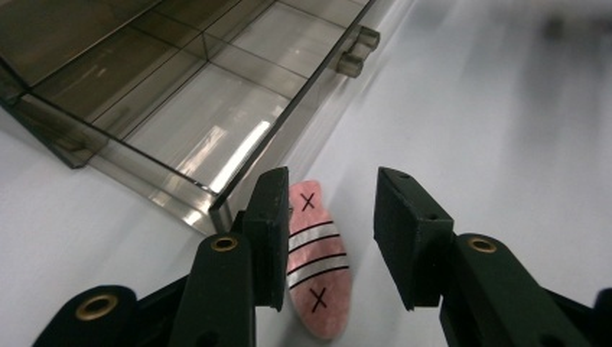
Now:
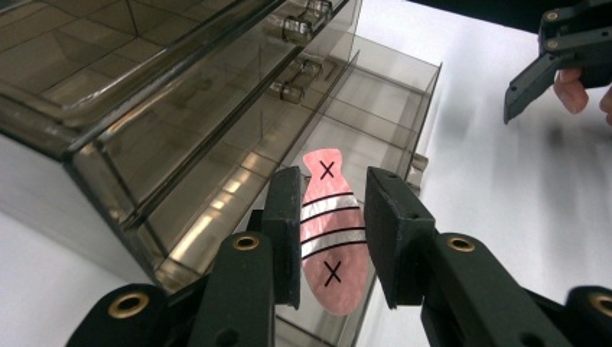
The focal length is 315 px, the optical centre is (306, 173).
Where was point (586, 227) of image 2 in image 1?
[567, 119]
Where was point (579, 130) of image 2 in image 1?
[585, 23]
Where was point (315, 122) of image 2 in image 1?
[265, 8]
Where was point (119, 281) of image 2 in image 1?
[22, 145]
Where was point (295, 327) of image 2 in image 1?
[167, 167]
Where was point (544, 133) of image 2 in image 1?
[540, 26]
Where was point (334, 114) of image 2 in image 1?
[289, 2]
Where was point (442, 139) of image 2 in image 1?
[411, 28]
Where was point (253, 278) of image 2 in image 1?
on the gripper
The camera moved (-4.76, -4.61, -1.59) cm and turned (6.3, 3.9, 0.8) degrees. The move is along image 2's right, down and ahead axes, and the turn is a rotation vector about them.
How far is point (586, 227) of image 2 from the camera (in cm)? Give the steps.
In image 1: (567, 119)
Lens distortion: small
Corrected for the turn = (567, 119) rotated by (-6.3, -3.9, -0.8) degrees = (529, 153)
Parallax in y = 153 - 227 = -74 px
Pixels from centre = 153 - 173 = -20 px
Depth = (focal length × move down - pixels from centre × move ahead) / parallax = (315 × (-4.61) - (-20) × (-1.59)) / (-74) = (-1452.15 - 31.8) / (-74) = -1483.95 / (-74) = 20.1 cm
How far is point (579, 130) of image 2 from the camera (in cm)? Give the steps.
In image 1: (585, 23)
Lens distortion: small
Corrected for the turn = (585, 23) rotated by (-6.3, -3.9, -0.8) degrees = (536, 67)
Parallax in y = 67 - 130 = -63 px
Pixels from centre = 67 - 173 = -106 px
Depth = (focal length × move down - pixels from centre × move ahead) / parallax = (315 × (-4.61) - (-106) × (-1.59)) / (-63) = (-1452.15 - 168.54) / (-63) = -1620.69 / (-63) = 25.7 cm
